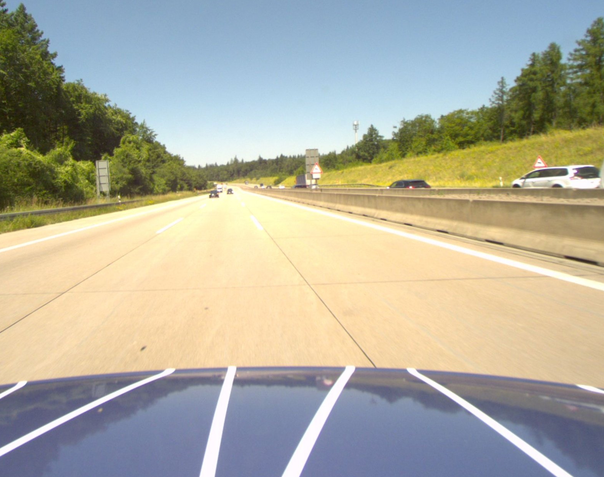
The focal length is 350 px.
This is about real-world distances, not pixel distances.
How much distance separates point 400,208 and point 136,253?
9.53 meters

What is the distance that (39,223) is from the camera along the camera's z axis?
49.8 feet

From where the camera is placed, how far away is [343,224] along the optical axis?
15.0m

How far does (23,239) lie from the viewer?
1144cm

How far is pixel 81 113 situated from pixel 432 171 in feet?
219

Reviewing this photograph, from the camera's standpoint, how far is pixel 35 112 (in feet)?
150

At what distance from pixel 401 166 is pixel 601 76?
3149 centimetres

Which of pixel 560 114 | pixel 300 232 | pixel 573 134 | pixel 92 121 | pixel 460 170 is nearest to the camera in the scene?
pixel 300 232

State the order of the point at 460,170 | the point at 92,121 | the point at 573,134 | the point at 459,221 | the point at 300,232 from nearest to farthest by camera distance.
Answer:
the point at 459,221 → the point at 300,232 → the point at 573,134 → the point at 460,170 → the point at 92,121

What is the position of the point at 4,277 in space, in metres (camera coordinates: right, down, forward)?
(-6.12, 0.86, 6.28)

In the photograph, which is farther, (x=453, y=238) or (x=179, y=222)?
(x=179, y=222)

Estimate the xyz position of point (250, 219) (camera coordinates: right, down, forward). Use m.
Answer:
(-2.76, -0.95, 17.43)

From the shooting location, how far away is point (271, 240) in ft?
35.4

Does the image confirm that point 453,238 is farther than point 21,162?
No

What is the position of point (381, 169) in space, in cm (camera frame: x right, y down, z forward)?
(1667, -1583, 8208)

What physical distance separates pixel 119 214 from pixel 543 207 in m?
24.4

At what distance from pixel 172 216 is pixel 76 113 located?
5921 centimetres

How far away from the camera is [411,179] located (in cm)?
5957

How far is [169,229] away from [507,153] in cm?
4619

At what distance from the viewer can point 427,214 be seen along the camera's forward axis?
12.1 m

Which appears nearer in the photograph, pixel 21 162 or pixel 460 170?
pixel 21 162

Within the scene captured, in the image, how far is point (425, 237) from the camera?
36.7 feet

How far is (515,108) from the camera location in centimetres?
8467
